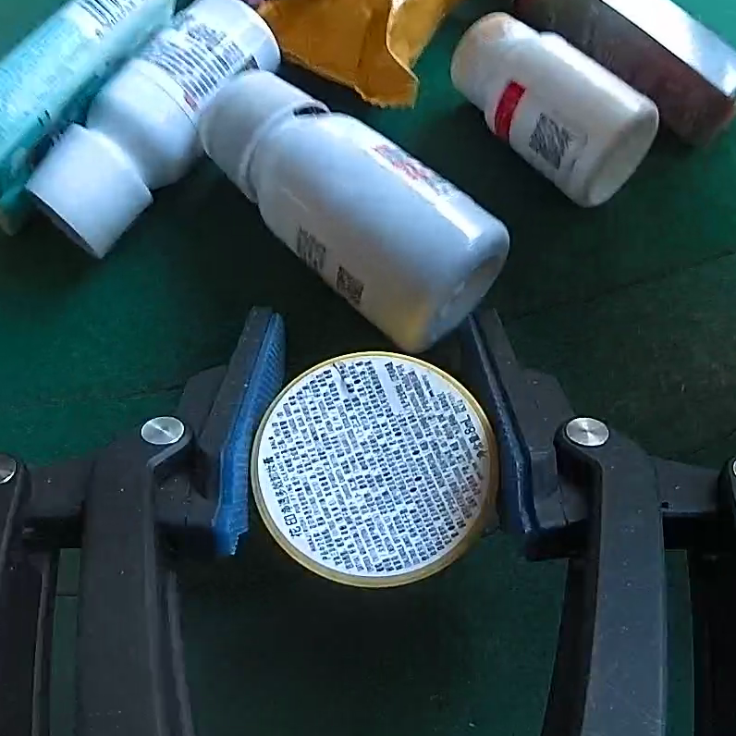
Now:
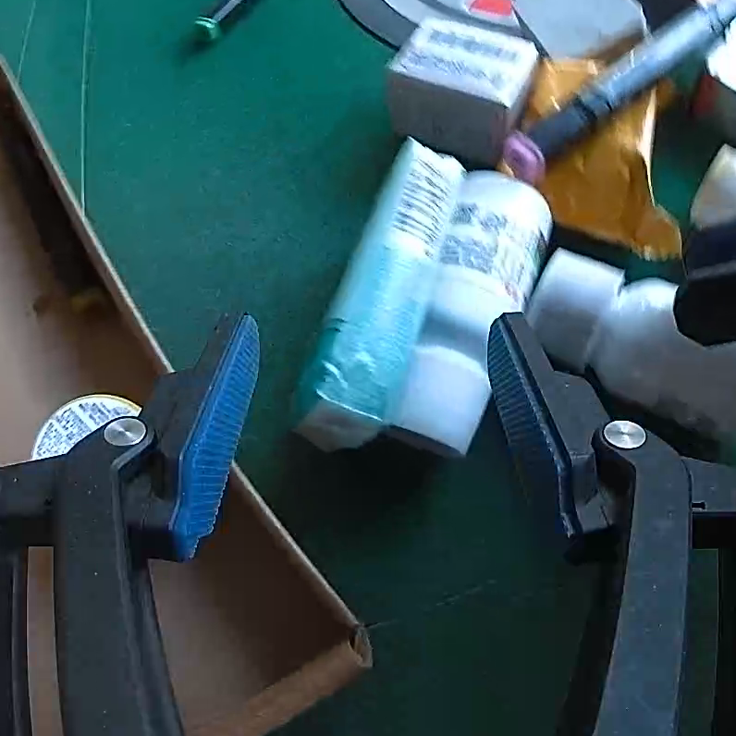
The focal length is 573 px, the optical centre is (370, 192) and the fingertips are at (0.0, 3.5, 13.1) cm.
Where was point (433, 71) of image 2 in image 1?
out of view
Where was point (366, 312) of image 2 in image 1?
[18, 63]
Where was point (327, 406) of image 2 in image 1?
out of view
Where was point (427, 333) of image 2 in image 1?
[91, 114]
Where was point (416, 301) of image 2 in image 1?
[70, 70]
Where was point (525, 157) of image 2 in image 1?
out of view
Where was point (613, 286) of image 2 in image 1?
[288, 105]
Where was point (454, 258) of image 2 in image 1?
[147, 55]
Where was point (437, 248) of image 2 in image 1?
[117, 35]
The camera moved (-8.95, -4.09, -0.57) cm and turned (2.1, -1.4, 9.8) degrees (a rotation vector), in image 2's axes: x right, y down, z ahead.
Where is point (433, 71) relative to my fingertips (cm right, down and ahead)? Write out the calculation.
Match in image 1: out of view, so can't triangulate
Depth: about 20.1 cm
Right of the camera = (x - centre x) * depth / focal length = (433 - 370) * 20.1 / 573 = 2.2 cm
Down from the camera = (y - centre y) * depth / focal length = (71 - 192) * 20.1 / 573 = -4.2 cm
From the fingertips = (right, down, depth) - fingertips = (2.2, -4.2, 20.1) - (0.0, 3.5, 13.1) = (2.2, -7.7, 7.0) cm
Would closing now pinch that exact spot? no
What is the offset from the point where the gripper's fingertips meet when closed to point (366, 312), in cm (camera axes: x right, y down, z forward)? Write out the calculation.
Match in image 1: (18, 63)
Lens distortion: too large to triangulate
Depth: about 13.3 cm
Right of the camera = (x - centre x) * depth / focal length = (366 - 370) * 13.3 / 573 = -0.1 cm
Down from the camera = (y - centre y) * depth / focal length = (312 - 192) * 13.3 / 573 = 2.8 cm
From the fingertips = (right, down, depth) - fingertips = (-0.1, 2.8, 13.3) - (0.0, 3.5, 13.1) = (-0.1, -0.7, 0.2) cm
Would closing now pinch that exact spot? yes
